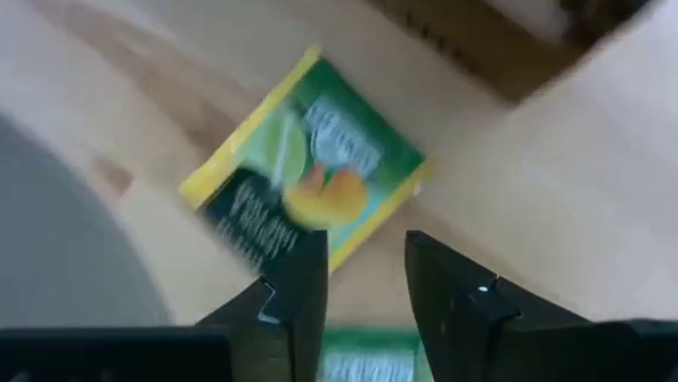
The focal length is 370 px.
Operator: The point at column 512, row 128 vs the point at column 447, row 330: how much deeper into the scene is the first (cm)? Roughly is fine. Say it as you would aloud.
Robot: five centimetres
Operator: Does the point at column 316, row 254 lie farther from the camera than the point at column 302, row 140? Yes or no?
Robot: no
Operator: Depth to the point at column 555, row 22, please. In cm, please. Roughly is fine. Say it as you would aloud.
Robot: nine centimetres
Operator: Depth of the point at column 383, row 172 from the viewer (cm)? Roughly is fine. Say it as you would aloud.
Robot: fourteen centimetres
